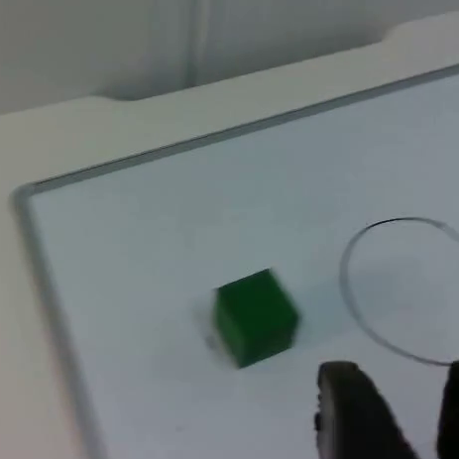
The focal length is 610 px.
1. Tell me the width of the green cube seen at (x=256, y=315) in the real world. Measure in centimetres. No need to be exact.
roughly 6 cm
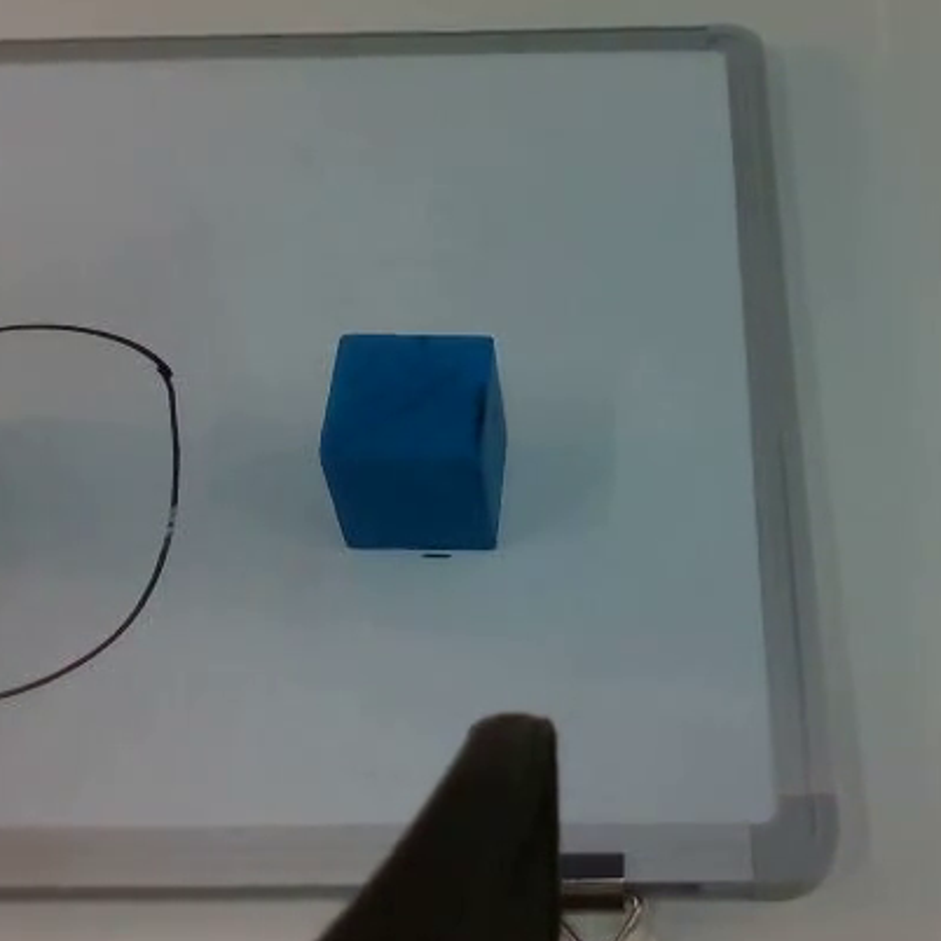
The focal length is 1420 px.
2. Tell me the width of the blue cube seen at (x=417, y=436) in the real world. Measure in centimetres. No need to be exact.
roughly 6 cm
